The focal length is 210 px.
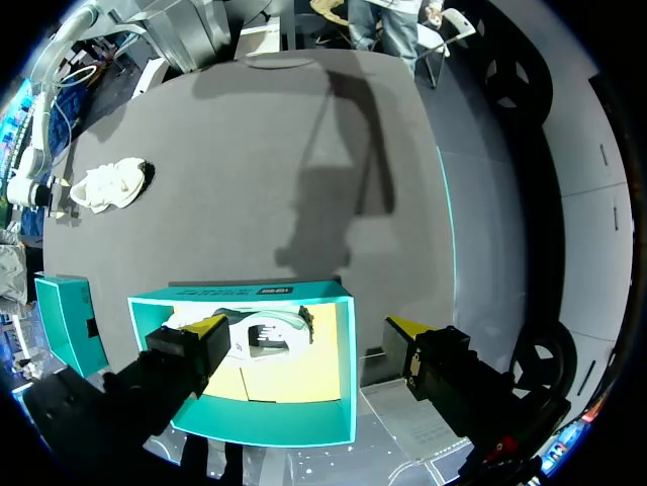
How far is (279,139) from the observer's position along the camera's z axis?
0.411 m

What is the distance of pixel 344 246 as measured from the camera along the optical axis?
1.345 feet

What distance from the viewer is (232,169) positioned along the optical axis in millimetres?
405

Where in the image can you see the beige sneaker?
(112, 183)

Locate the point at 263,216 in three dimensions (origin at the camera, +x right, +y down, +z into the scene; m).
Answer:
(-0.103, -0.051, 0.405)

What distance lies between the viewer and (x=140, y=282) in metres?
0.385

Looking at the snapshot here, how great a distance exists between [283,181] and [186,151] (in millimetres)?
257

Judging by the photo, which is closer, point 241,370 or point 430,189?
point 241,370

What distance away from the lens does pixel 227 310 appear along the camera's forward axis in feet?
1.122

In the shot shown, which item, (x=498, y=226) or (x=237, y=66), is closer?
(x=237, y=66)

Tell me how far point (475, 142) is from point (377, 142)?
5.552 ft

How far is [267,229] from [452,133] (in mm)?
1749

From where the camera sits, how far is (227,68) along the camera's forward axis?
411 mm

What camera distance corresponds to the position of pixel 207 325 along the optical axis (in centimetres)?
8.8

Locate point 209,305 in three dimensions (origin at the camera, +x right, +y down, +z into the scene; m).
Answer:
(-0.147, 0.086, 0.259)

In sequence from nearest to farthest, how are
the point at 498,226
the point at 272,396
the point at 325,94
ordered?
the point at 272,396
the point at 325,94
the point at 498,226

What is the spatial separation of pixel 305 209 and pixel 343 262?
126 millimetres

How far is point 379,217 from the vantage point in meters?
0.415
